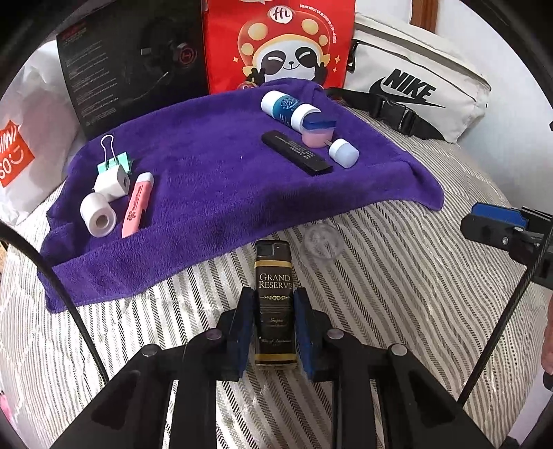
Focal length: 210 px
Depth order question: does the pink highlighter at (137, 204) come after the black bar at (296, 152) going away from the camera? No
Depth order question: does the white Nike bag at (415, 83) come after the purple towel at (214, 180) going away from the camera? Yes
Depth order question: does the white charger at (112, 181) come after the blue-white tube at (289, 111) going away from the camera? No
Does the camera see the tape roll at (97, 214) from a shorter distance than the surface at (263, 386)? No
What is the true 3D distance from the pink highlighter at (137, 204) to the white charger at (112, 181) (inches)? 1.6 inches or so.
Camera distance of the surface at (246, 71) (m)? Maybe 0.227 meters.
